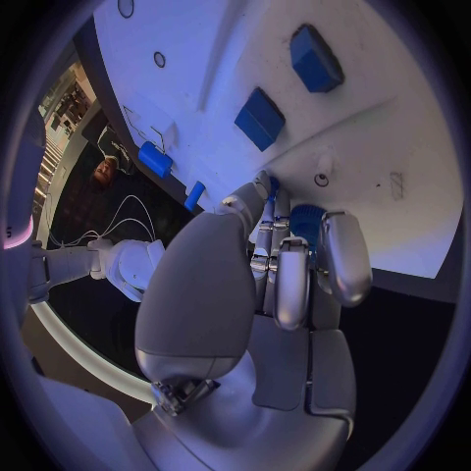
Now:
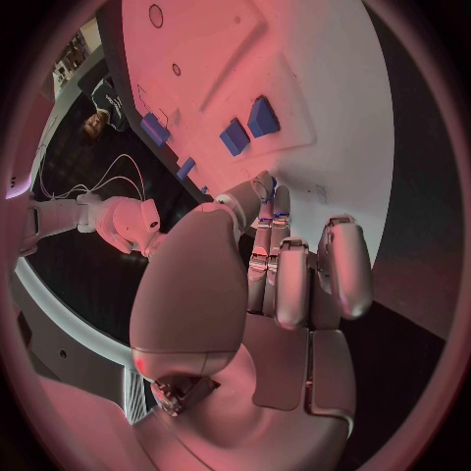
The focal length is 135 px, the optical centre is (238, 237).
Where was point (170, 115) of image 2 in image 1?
[164, 132]
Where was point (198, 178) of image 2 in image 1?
[211, 203]
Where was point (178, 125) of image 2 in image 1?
[178, 146]
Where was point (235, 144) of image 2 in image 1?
[265, 126]
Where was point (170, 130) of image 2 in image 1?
[170, 156]
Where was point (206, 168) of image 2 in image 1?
[219, 189]
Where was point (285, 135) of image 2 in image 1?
[351, 91]
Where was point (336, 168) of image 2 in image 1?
[421, 139]
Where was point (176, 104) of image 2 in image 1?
[169, 115]
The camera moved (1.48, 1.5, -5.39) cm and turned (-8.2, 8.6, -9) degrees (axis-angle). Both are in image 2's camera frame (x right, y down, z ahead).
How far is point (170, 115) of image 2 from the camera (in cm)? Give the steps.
Match in image 1: (164, 132)
Lens distortion: too large to triangulate
Depth by eye ≈ 14.2 cm
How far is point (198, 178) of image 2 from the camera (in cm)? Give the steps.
Match in image 1: (211, 203)
Lens distortion: too large to triangulate
Depth by eye ≈ 30.9 cm
